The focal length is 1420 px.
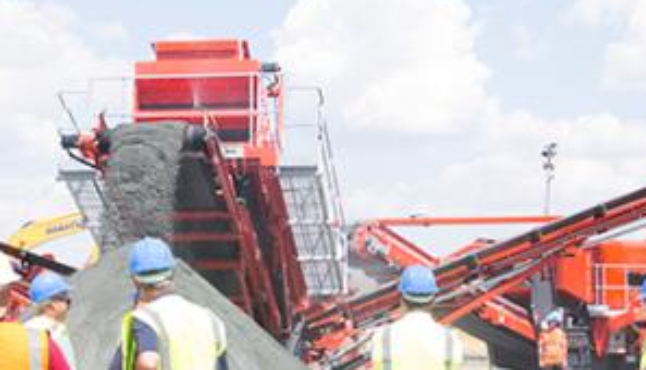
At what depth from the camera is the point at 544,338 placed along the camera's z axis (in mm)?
23109

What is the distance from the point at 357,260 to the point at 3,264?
798 inches

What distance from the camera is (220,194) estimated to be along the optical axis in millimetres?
15104

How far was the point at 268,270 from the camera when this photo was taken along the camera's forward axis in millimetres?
16916

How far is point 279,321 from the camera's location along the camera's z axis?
17.3 meters

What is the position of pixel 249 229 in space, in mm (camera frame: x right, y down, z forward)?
(-816, 492, 15674)

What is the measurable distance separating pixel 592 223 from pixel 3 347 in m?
14.0

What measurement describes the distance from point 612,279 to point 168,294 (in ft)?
60.5

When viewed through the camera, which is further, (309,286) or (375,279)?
(375,279)

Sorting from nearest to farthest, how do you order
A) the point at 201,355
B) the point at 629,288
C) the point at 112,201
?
the point at 201,355 < the point at 112,201 < the point at 629,288

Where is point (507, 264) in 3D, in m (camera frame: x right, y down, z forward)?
(2.41, 1.04, 18.72)

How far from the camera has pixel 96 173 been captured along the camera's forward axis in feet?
50.3

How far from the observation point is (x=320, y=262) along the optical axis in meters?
17.0

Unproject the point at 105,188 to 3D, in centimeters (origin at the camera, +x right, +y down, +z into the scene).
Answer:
(-229, 3, 1492)

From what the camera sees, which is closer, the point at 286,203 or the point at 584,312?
the point at 286,203

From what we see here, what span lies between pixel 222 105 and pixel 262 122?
98 centimetres

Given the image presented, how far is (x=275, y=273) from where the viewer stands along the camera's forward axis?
16950 millimetres

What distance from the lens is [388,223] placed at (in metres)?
24.9

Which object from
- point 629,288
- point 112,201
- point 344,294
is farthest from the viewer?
point 629,288

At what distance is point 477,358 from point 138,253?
37770 mm

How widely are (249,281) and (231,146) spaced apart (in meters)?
1.75

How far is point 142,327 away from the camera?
5.77 metres

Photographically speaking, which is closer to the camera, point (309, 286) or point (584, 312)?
point (309, 286)
